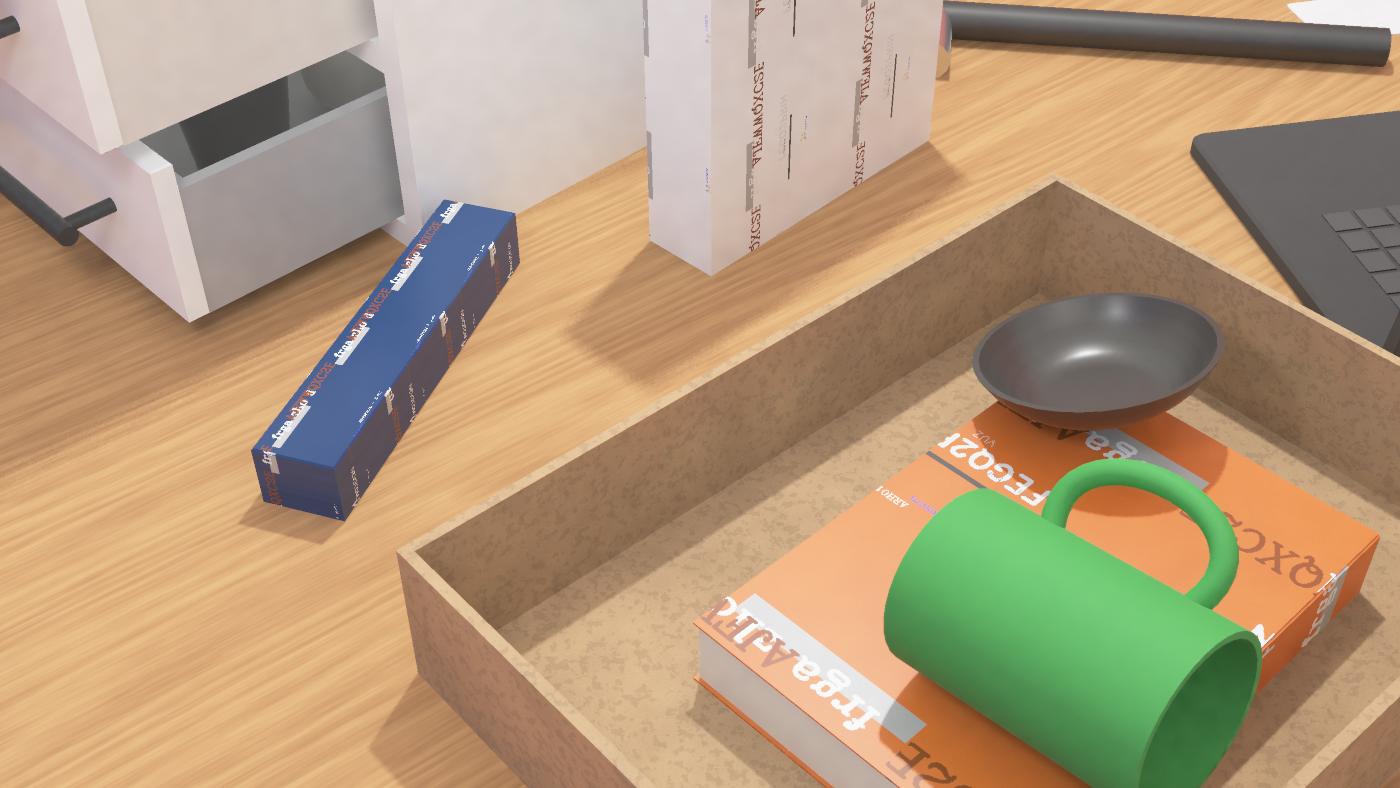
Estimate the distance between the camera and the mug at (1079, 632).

22.6 inches

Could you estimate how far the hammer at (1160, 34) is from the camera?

42.4 inches

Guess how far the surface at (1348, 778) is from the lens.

24.3 inches

